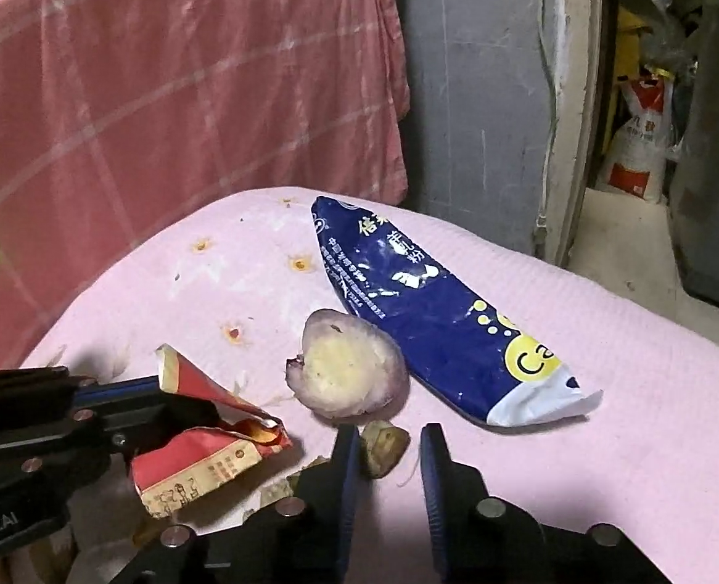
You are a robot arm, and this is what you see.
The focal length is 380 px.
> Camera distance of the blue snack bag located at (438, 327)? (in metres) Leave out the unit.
0.147
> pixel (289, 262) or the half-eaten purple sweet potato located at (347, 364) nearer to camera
half-eaten purple sweet potato located at (347, 364)
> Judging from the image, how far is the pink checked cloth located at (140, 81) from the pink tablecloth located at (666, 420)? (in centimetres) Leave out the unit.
37.2
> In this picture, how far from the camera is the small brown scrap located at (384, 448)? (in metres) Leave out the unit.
0.116
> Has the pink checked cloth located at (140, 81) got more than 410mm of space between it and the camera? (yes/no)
no
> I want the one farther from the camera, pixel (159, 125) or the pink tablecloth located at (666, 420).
pixel (159, 125)
